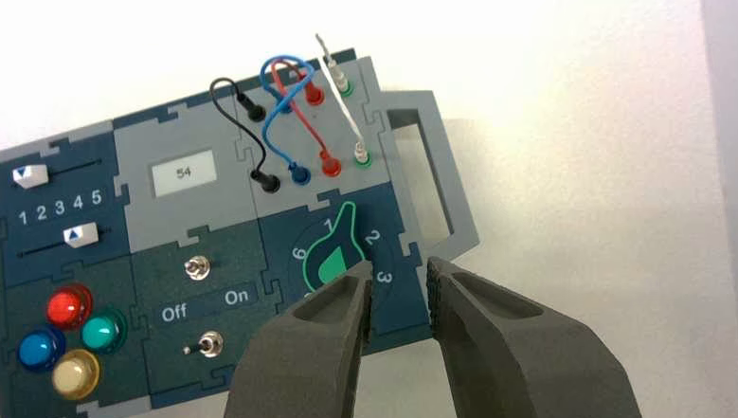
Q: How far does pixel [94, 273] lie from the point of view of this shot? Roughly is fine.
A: ~0.29 m
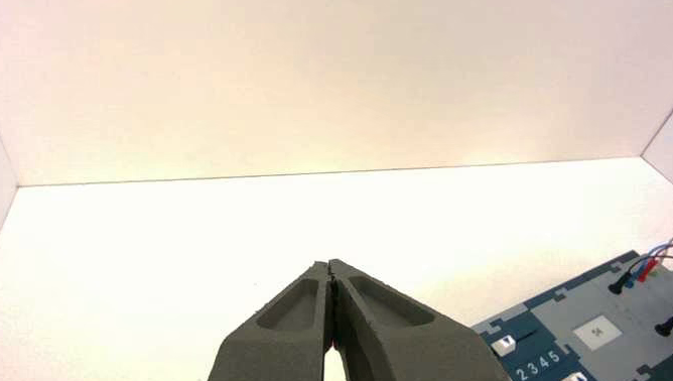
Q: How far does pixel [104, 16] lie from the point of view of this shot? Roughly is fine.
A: ~0.50 m
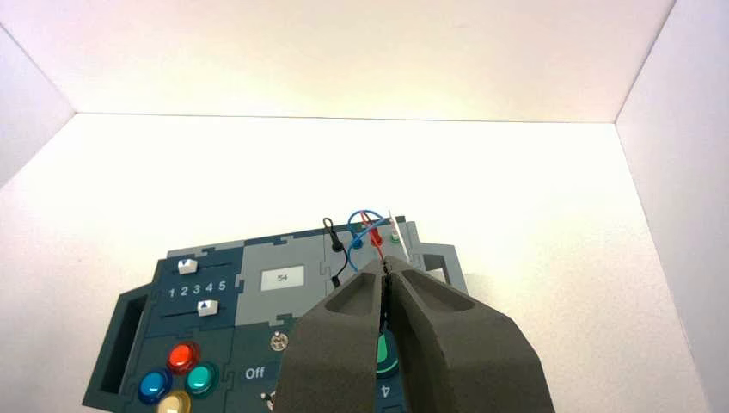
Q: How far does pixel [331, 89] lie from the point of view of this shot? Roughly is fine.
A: ~0.65 m
